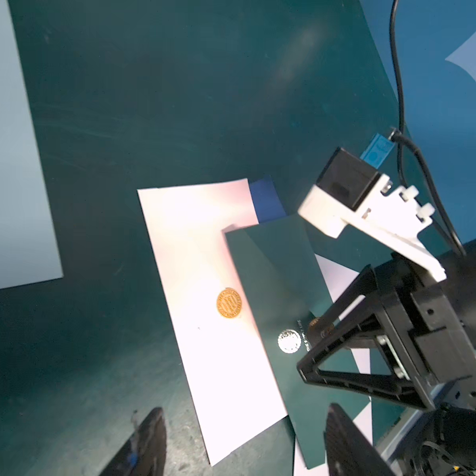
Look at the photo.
On the wrist cam picture, the envelope at pixel (189,214) is away from where the fingers aim, vertically, by 0.5 inches up.
The distance between the lens and the orange wax seal at pixel (228,300) is 9.6 inches.
For the fingers to line up with the envelope at pixel (189,214), the hand should shift 2.0 inches left.
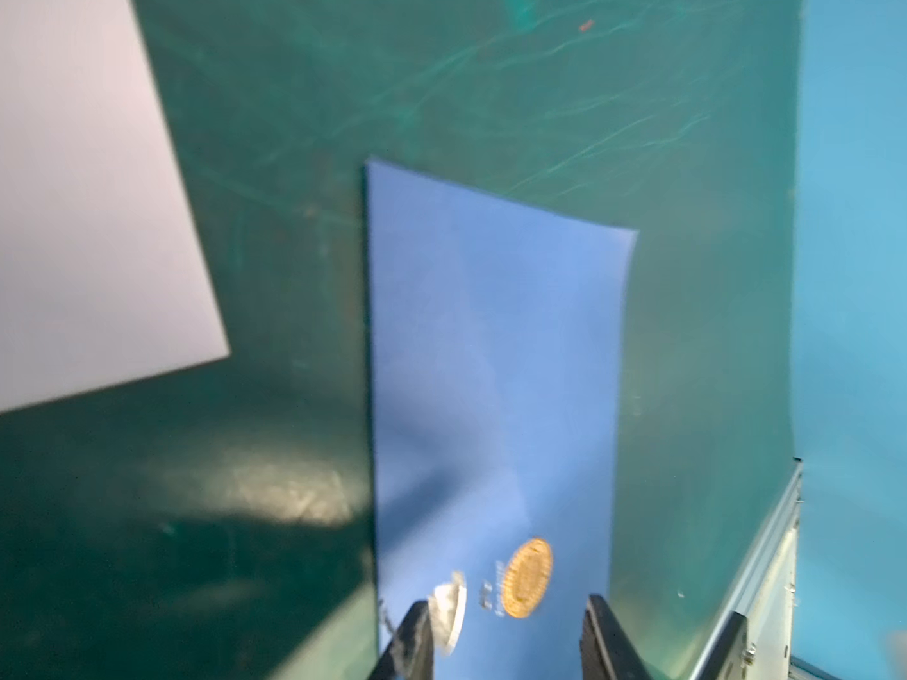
The distance between the lens and the gold seal is 5.9 inches.
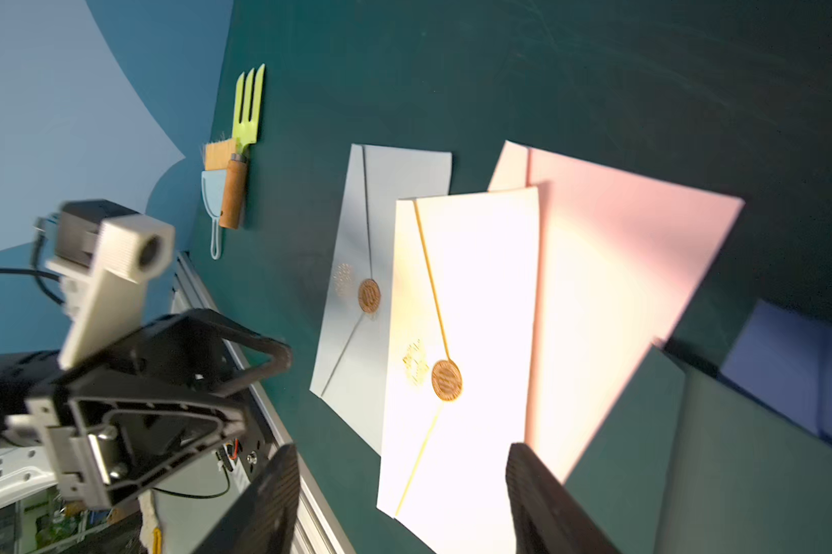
The distance between the lens and the cream envelope at pixel (464,274) is 8.7 inches.
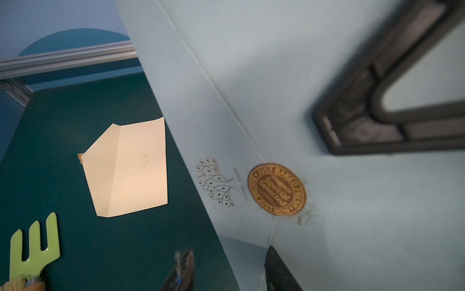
The distance between the lens and the envelope is 13.9 inches.
